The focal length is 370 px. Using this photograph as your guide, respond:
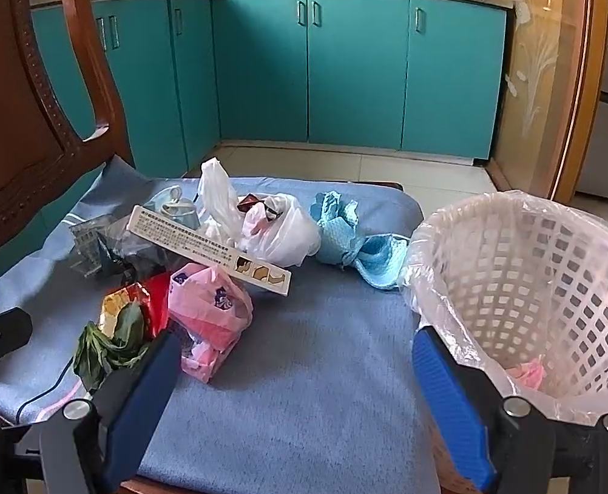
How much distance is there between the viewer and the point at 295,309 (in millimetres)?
296

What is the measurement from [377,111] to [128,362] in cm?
148.1

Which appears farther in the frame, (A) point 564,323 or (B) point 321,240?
(A) point 564,323

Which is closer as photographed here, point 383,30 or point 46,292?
point 46,292

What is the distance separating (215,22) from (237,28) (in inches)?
4.10

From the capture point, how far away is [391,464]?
0.19 meters

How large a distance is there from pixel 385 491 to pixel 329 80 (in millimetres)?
1521

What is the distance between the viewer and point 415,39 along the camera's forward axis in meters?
1.28

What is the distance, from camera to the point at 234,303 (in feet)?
0.80

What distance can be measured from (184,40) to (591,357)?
144.7 cm

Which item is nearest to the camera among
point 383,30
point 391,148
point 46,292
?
point 46,292

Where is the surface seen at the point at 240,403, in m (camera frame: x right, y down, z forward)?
(-0.041, 0.102, 0.226)

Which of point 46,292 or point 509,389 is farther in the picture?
point 46,292

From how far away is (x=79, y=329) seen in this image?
278 millimetres

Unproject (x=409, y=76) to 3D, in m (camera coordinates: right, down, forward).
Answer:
(0.437, -0.698, 1.375)

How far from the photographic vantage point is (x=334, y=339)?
0.885 ft

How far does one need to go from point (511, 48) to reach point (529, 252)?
4.299 feet

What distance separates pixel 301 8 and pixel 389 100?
53.5 centimetres

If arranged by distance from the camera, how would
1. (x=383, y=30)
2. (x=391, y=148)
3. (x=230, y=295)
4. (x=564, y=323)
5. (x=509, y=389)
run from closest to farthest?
(x=509, y=389) → (x=230, y=295) → (x=564, y=323) → (x=383, y=30) → (x=391, y=148)

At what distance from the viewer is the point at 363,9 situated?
1245 millimetres

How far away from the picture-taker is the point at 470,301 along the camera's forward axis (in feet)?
1.32

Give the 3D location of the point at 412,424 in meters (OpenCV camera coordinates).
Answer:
(0.068, 0.111, 0.208)

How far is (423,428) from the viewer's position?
0.21 m
